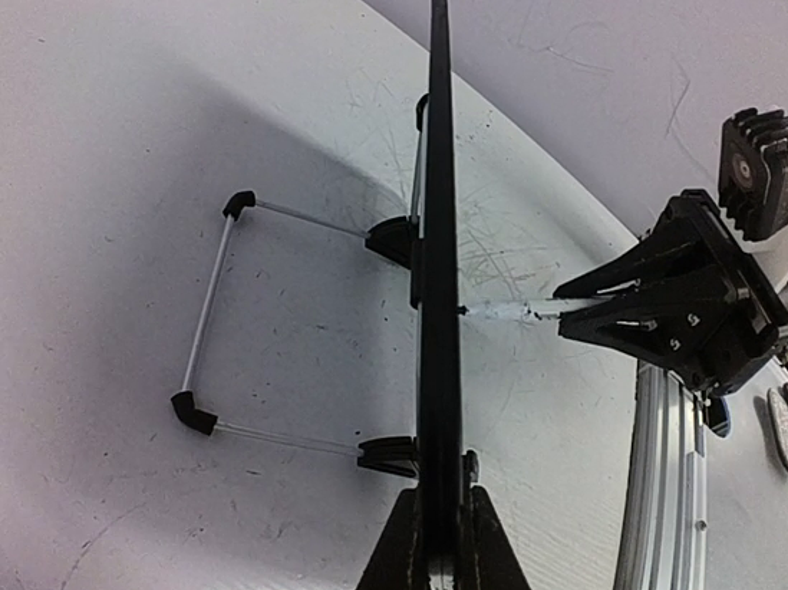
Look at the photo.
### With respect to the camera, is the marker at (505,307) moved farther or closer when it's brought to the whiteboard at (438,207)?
Closer

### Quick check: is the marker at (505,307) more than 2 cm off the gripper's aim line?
Yes

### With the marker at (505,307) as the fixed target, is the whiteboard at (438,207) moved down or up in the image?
Down

